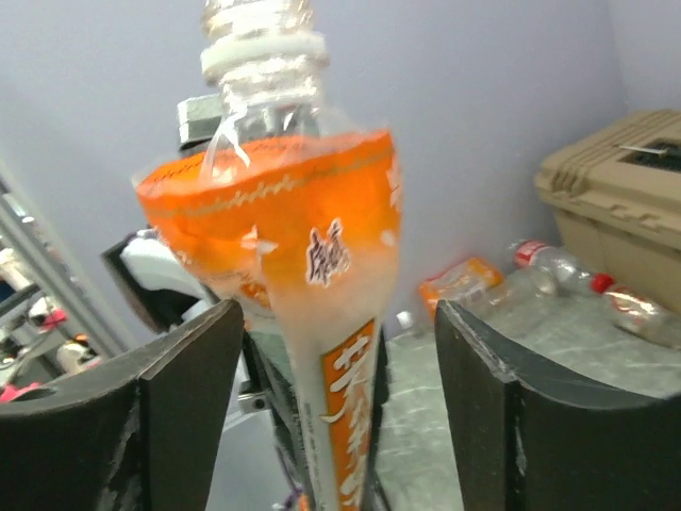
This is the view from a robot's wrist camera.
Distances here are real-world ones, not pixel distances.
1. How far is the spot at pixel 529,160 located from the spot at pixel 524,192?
6.0 cm
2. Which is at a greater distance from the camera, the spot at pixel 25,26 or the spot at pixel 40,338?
The spot at pixel 40,338
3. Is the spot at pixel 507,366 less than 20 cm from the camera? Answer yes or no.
Yes
